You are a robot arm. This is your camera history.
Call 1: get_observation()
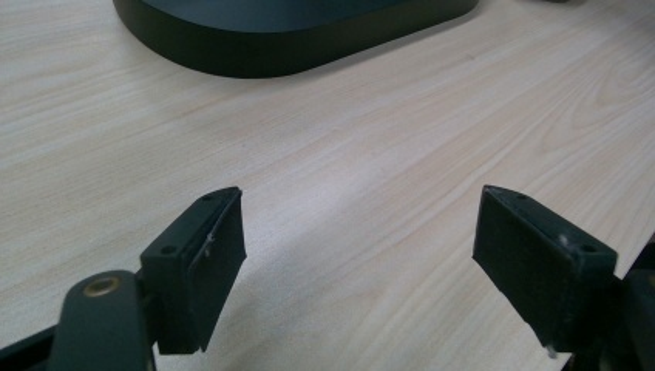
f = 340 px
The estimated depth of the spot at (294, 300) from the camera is 132 millimeters.
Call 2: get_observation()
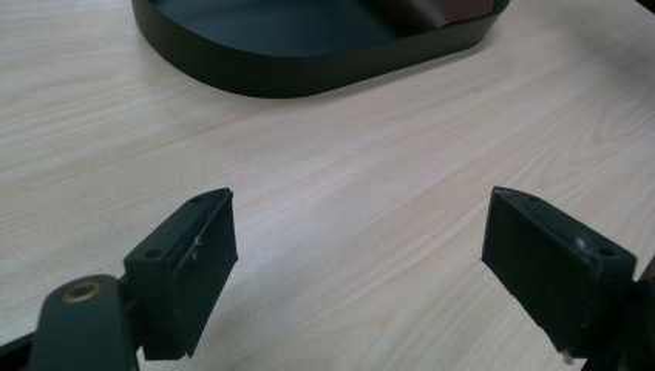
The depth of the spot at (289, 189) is 162 millimeters.
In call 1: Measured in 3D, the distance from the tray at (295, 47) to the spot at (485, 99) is 126 millimeters.
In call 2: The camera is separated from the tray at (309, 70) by 177 millimeters.
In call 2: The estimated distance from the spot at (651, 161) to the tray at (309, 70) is 271 millimeters.
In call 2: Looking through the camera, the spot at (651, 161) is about 254 millimeters away.
